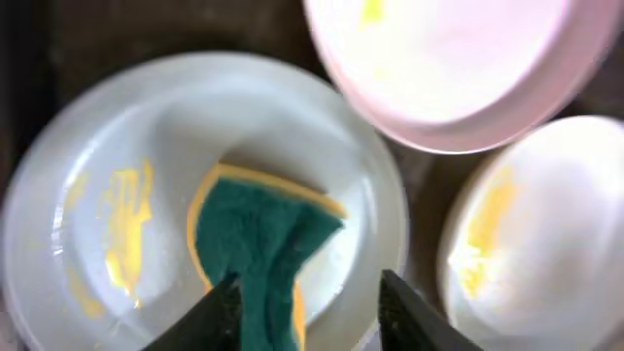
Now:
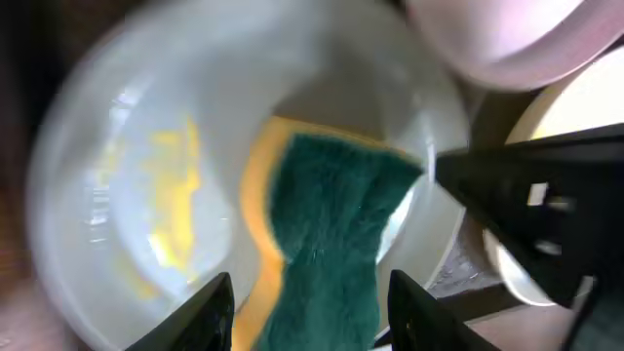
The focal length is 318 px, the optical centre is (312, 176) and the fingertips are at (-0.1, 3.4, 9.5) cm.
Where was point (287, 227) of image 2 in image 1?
[209, 258]
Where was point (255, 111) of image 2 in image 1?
[205, 158]
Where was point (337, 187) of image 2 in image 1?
[259, 228]
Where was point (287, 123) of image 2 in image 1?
[222, 168]
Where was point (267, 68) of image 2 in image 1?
[218, 123]
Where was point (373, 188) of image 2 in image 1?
[294, 236]
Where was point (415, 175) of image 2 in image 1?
[335, 228]
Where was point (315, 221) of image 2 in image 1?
[235, 256]
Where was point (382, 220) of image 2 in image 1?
[298, 263]
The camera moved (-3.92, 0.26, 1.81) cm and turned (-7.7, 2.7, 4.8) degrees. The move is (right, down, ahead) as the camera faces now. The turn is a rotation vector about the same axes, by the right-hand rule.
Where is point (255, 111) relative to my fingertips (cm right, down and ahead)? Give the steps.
Same point in image 1: (205, 158)
Lens distortion: small
With the camera's turn undone = (205, 158) rotated by (7.7, -2.7, -4.8) degrees = (183, 124)
Disparity in x = 183 - 255 = -72 px
Pixels from centre = 183 - 312 = -129 px
Depth = (focal length × move right - pixels from centre × move ahead) / disparity = (318 × (-3.92) - (-129) × 1.81) / (-72) = (-1246.56 - (-233.49)) / (-72) = -1013.07 / (-72) = 14.1 cm
Right of the camera = (x - centre x) × depth / focal length = (255 - 312) × 14.1 / 318 = -2.5 cm
Down from the camera = (y - centre y) × depth / focal length = (111 - 176) × 14.1 / 318 = -2.9 cm
From the fingertips = (right, down, depth) - fingertips = (-2.5, -2.9, 14.1) - (-0.1, 3.4, 9.5) = (-2.4, -6.3, 4.6) cm
Between the fingers? no
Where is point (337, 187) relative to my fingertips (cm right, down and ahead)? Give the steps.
Same point in image 1: (259, 228)
Lens distortion: small
With the camera's turn undone = (259, 228) rotated by (7.7, -2.7, -4.8) degrees = (247, 190)
Disparity in x = 247 - 337 = -90 px
Pixels from centre = 247 - 312 = -65 px
Depth = (focal length × move right - pixels from centre × move ahead) / disparity = (318 × (-3.92) - (-65) × 1.81) / (-90) = (-1246.56 - (-117.65)) / (-90) = -1128.91 / (-90) = 12.5 cm
Right of the camera = (x - centre x) × depth / focal length = (337 - 312) × 12.5 / 318 = 1.0 cm
Down from the camera = (y - centre y) × depth / focal length = (187 - 176) × 12.5 / 318 = 0.4 cm
From the fingertips = (right, down, depth) - fingertips = (1.0, 0.4, 12.5) - (-0.1, 3.4, 9.5) = (1.1, -3.0, 3.0) cm
Between the fingers? no
